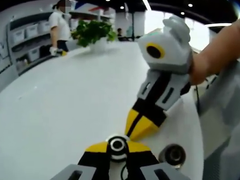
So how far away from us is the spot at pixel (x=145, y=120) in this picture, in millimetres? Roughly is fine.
121 mm
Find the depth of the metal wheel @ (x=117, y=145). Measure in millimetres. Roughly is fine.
114 mm
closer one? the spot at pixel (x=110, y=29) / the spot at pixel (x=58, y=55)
The spot at pixel (x=110, y=29)
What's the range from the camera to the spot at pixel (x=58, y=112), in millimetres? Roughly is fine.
186 mm
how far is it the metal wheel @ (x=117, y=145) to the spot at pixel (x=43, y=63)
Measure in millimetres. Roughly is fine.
1018 mm
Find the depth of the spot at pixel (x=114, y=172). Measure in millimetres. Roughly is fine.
93 mm
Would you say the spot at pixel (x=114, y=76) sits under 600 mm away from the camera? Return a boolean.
True
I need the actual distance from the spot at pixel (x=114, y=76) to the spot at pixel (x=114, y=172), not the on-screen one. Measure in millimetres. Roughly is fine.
287 mm
